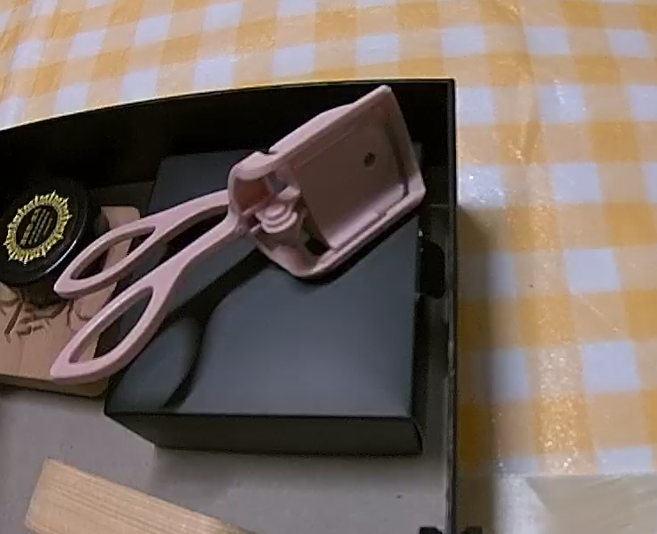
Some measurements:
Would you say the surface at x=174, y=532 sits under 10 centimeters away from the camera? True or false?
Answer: false
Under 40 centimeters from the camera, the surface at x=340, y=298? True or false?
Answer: true
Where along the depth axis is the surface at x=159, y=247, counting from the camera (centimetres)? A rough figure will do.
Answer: ~21 centimeters
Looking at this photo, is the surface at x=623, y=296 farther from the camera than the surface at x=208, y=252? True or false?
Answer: true
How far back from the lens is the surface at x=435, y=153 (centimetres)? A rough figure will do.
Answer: ~22 centimeters
